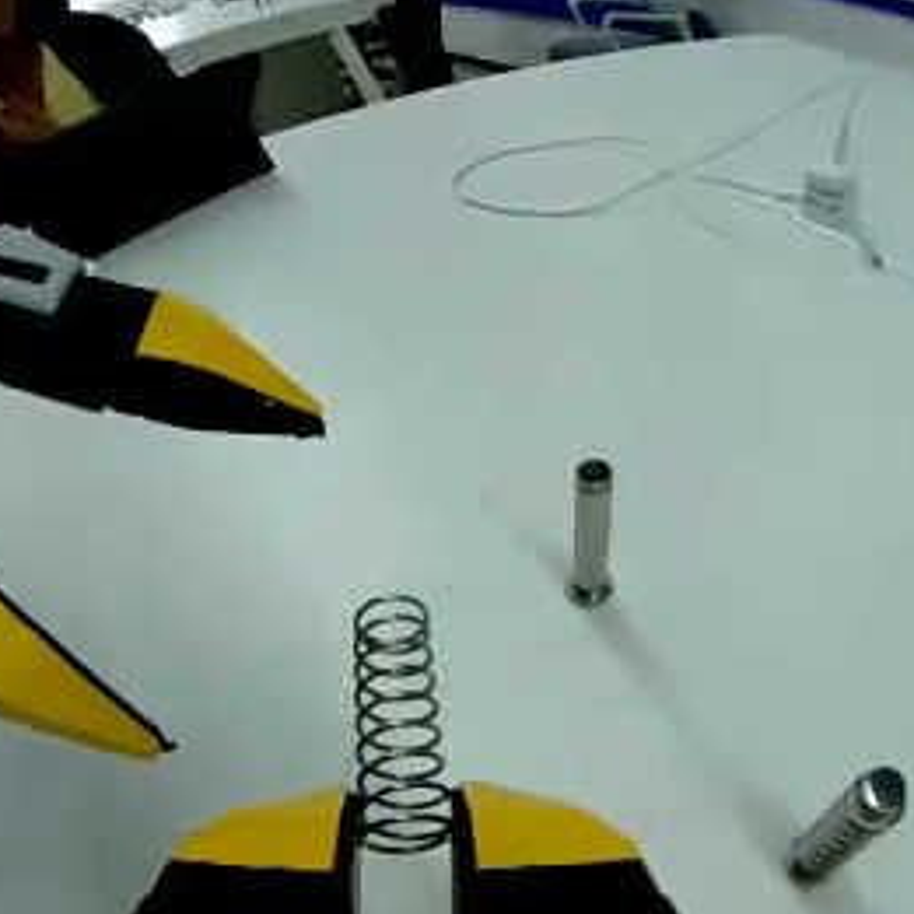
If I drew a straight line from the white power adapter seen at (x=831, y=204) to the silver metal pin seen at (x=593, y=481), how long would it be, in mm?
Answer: 344
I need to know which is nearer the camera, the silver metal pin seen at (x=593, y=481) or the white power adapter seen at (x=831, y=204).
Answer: silver metal pin
